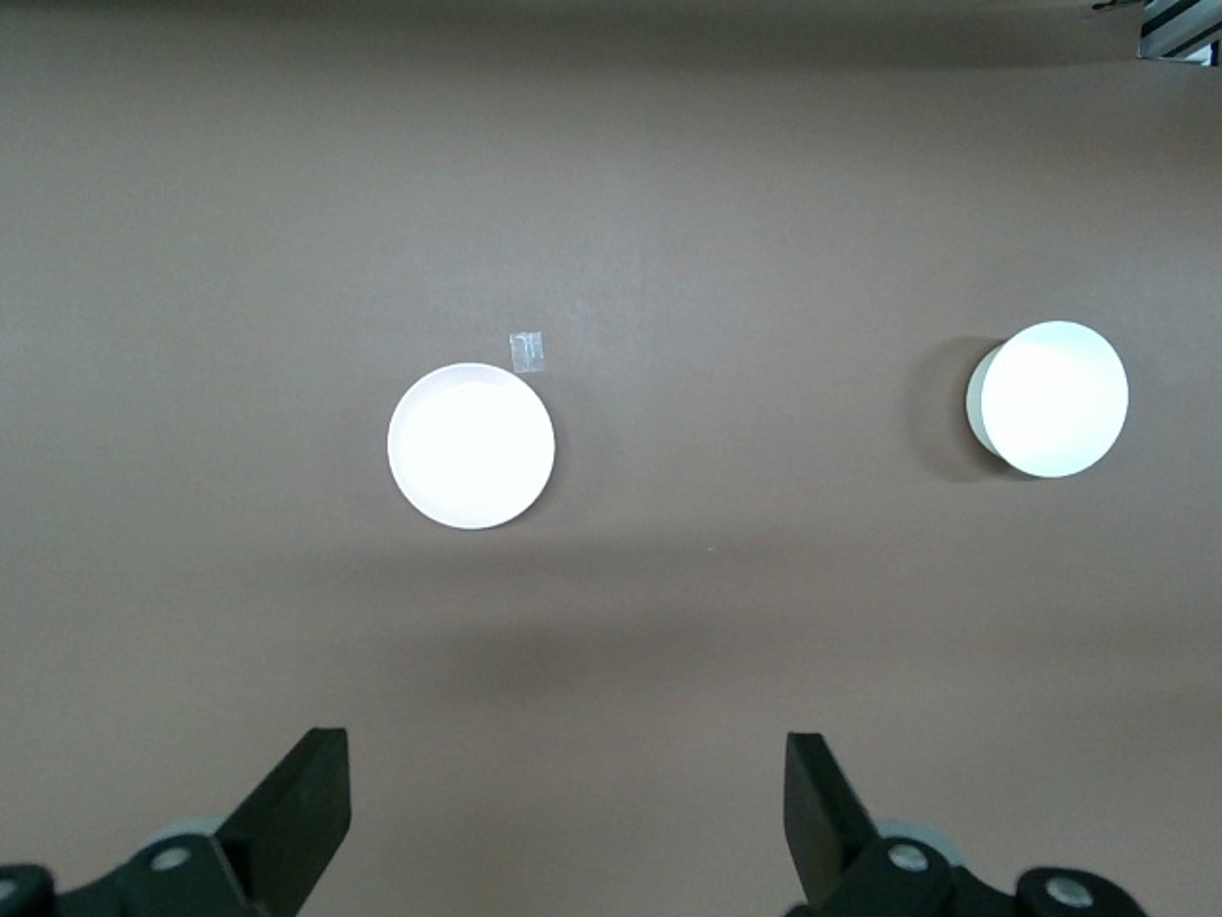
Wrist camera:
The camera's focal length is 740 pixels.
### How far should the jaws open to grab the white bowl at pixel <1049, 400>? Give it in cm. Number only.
11.7

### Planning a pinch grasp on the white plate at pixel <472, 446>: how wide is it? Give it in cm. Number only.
12.3

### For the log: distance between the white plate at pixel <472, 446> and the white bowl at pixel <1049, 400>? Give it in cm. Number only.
45.1

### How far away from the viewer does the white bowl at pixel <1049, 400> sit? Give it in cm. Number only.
57.6

